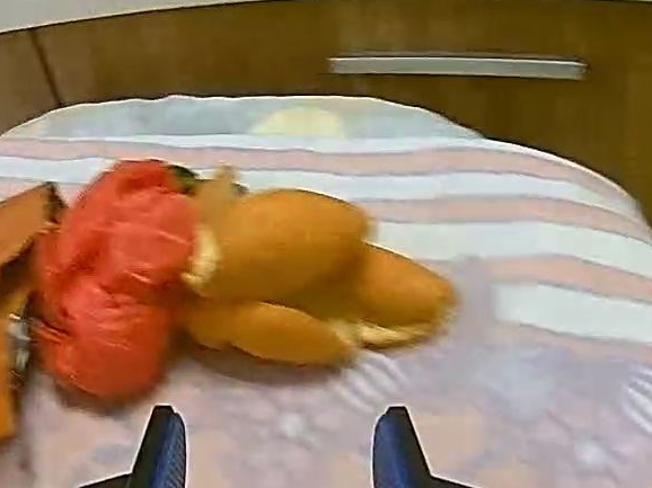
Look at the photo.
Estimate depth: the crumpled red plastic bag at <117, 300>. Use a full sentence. Relative to the camera, the crumpled red plastic bag at <117, 300> sits at a depth of 227 mm.
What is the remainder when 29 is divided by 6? The remainder is 5.
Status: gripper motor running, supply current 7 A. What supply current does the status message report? The reported supply current is 7 A.
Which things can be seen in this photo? There is a crumpled red item, some orange-brown plush-looking shapes, a striped cloth, a brown wooden panel with a handle, and two dark gripper fingers.
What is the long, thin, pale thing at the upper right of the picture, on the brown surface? It looks like a straight metal handle on a brown wooden panel.
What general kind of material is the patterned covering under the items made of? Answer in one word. Fabric
